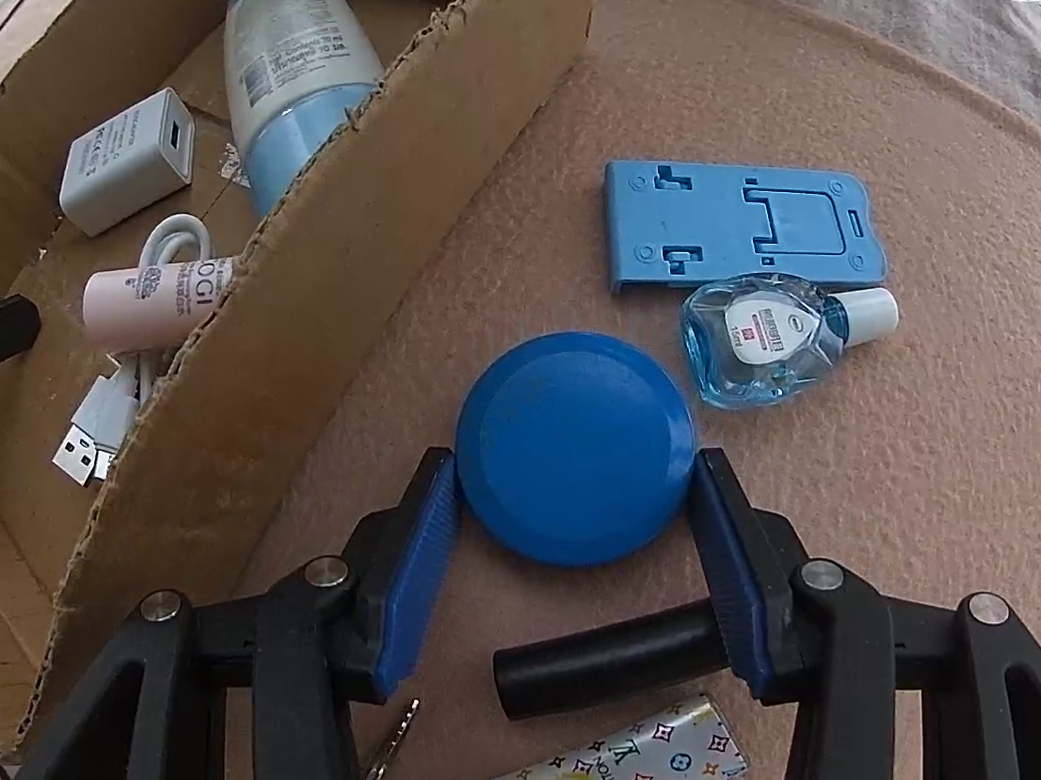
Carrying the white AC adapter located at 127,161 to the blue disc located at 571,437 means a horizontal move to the right in the frame.
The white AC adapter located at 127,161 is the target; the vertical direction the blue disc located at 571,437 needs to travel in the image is up.
